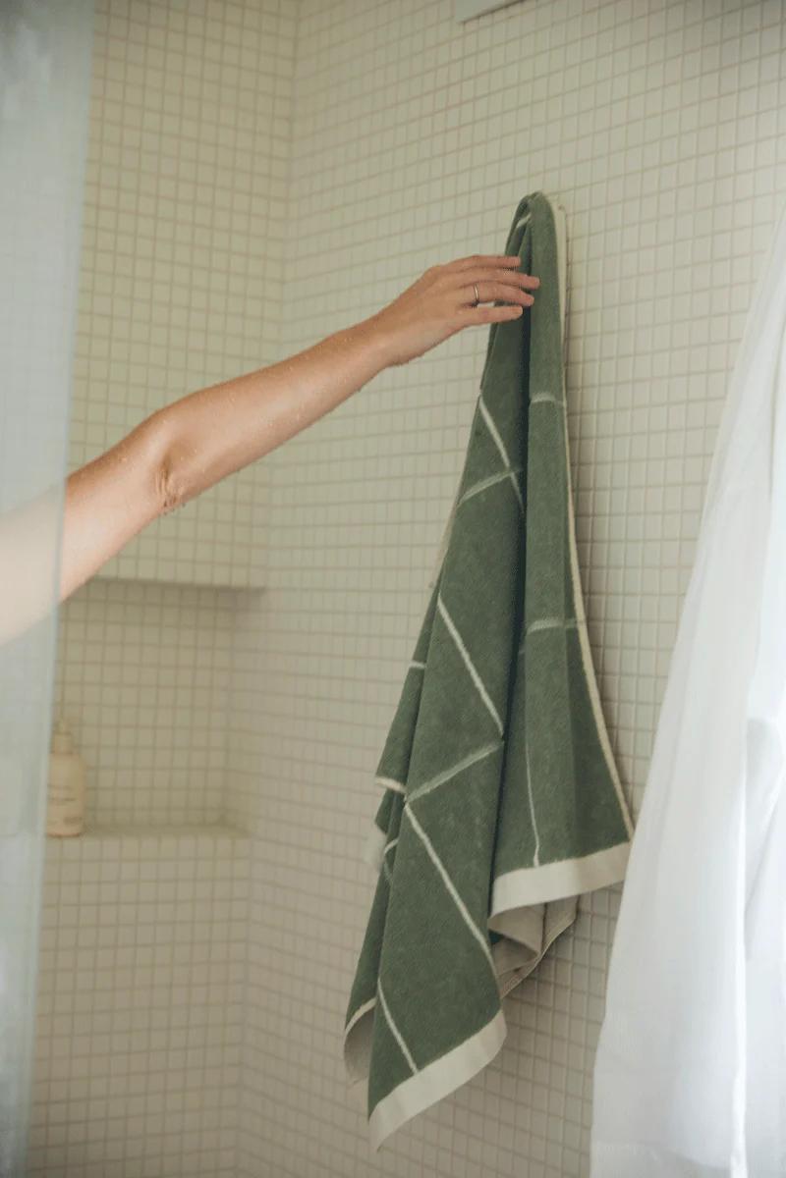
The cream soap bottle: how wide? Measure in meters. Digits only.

0.05

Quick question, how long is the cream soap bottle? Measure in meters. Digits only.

0.16

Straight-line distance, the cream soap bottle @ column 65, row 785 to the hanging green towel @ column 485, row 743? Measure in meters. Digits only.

0.72

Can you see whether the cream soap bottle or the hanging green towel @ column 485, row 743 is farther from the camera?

cream soap bottle

